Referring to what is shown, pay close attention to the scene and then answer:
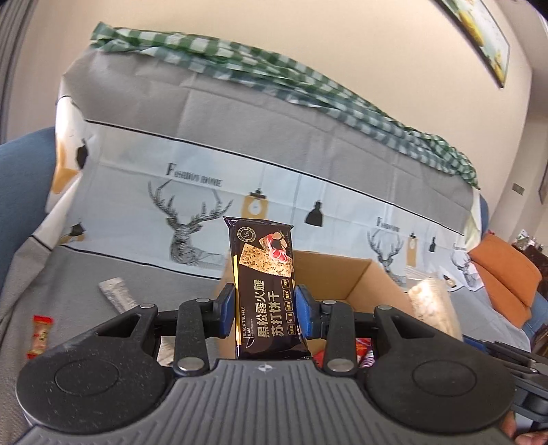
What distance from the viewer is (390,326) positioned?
7.7 centimetres

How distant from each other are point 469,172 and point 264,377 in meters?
1.285

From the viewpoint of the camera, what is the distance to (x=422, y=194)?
82.1 cm

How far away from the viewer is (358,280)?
1.559 feet

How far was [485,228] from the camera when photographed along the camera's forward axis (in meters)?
1.107

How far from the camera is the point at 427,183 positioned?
821 millimetres

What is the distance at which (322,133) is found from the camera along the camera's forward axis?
0.626 metres

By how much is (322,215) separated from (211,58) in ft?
1.580

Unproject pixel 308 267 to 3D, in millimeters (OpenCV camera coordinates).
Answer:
(67, 64, 411)

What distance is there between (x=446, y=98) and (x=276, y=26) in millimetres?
860

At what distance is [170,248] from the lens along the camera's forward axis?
19.07 inches

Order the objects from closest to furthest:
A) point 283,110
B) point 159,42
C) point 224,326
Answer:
point 224,326 < point 159,42 < point 283,110

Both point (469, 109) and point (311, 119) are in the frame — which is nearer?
point (311, 119)

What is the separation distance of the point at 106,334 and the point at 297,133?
24.11 inches

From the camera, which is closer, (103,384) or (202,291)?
(103,384)

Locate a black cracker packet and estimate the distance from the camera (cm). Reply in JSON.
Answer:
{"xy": [264, 274], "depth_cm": 15.1}

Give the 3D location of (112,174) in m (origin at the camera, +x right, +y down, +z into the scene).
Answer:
(-0.338, -0.119, 0.473)

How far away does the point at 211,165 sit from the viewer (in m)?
0.552
